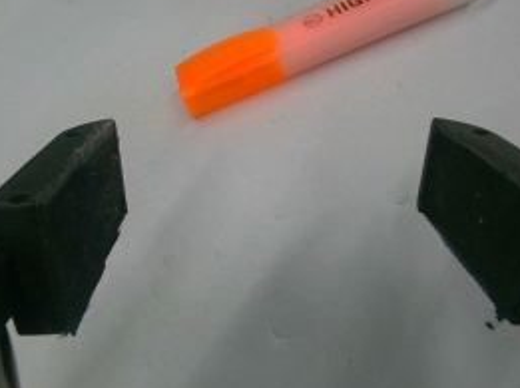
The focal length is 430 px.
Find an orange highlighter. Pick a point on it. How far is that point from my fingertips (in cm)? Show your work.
Where the fingertips would meet: pixel (270, 157), depth ≈ 10.8 cm
Orange highlighter: pixel (331, 26), depth ≈ 15.9 cm
Ahead = object depth - fingertip depth = 15.9 - 10.8 = 5.1 cm
Right of the fingertips ≈ 2.5 cm
Down from the fingertips ≈ -5.0 cm
Distance = √(ahead² + right² + down²) = √(5.1² + 2.5² + (-5.0)²) = 7.6 cm
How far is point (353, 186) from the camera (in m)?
0.134
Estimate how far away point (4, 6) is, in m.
0.289
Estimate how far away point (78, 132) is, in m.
0.099
